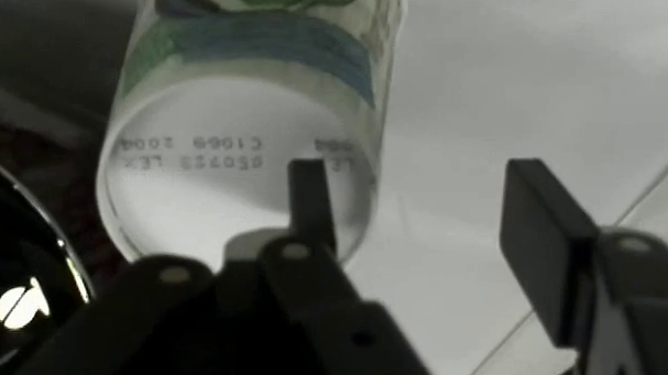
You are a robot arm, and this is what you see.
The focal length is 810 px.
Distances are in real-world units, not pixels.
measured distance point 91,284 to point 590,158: 0.201 m
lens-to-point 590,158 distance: 0.310 m
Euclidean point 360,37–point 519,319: 0.204 m
